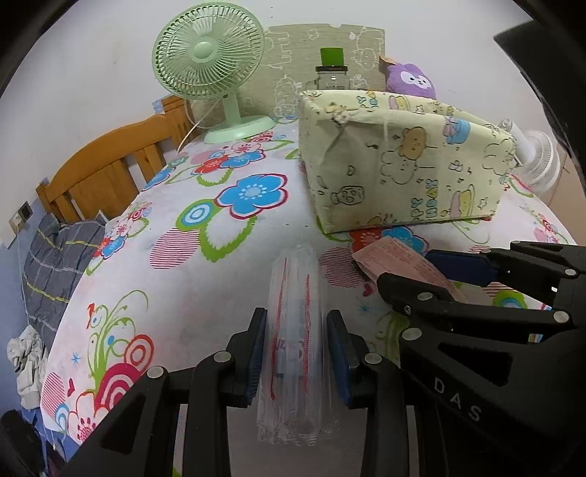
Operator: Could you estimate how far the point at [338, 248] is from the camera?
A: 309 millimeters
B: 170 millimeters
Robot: B
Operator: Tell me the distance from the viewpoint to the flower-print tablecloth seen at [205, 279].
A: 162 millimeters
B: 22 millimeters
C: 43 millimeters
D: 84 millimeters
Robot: A
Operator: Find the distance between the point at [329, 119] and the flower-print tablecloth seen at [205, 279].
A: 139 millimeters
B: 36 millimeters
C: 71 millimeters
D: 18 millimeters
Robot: A
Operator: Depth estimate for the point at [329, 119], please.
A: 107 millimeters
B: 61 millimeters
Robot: A
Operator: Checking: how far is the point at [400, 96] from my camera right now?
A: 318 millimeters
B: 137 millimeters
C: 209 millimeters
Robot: C
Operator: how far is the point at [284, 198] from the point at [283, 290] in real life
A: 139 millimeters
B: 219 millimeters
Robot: A
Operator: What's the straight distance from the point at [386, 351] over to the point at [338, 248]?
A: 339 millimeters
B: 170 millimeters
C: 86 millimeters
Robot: C
